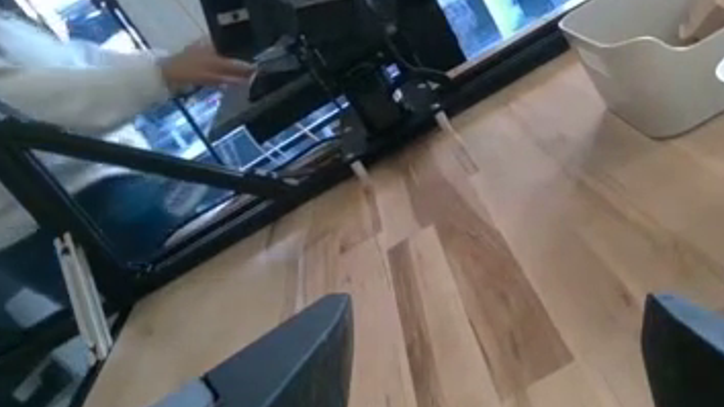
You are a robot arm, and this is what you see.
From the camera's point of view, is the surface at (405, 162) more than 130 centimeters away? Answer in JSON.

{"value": false}

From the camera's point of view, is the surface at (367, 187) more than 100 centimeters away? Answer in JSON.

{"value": false}

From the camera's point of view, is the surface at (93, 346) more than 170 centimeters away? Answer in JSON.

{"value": false}

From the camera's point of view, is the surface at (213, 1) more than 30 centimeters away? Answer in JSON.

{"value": true}

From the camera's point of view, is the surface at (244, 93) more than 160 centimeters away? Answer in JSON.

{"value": false}

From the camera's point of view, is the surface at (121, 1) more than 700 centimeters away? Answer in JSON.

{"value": false}

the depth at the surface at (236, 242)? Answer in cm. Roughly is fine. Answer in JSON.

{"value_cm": 78}

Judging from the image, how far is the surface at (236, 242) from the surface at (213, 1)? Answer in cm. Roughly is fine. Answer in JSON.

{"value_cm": 31}

